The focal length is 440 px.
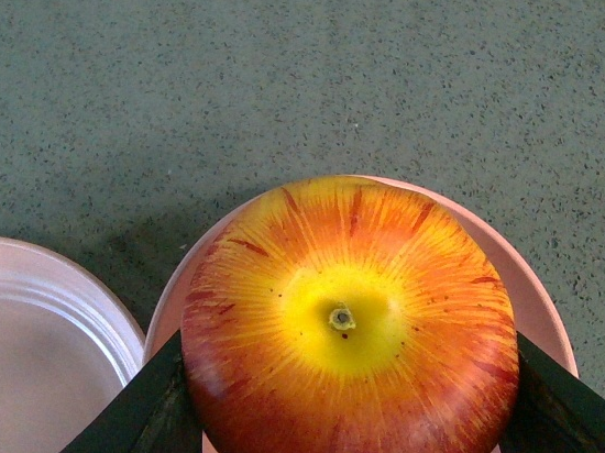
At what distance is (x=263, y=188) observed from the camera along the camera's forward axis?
22.6cm

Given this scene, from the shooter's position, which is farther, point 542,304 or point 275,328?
point 542,304

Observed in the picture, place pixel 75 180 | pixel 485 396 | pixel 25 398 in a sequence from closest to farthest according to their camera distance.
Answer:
pixel 485 396, pixel 25 398, pixel 75 180

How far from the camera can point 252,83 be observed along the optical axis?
0.257m

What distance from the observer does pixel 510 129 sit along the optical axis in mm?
240

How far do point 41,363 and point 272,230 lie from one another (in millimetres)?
153

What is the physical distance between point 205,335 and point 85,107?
8.70 inches

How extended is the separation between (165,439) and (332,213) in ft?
0.160

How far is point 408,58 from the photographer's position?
26.4cm

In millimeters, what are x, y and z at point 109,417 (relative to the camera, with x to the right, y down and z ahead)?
(-30, 29, 66)

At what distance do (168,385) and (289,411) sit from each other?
0.80 inches

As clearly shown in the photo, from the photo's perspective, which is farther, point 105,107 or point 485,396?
point 105,107

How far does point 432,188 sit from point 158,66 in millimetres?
175

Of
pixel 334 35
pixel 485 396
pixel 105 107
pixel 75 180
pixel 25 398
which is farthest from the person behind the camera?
pixel 334 35

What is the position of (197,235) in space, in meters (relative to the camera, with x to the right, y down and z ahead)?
(-0.051, 0.005, 0.213)

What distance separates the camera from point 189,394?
0.078 m

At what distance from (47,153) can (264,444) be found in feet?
0.737

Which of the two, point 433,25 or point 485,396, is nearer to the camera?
point 485,396

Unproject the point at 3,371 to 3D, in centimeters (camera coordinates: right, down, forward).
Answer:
(-12.6, 6.1, 18.1)

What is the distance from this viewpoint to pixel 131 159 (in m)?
0.233

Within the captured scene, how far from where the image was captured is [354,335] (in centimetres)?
7.6

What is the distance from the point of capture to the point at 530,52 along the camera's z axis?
263mm

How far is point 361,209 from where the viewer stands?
85 mm
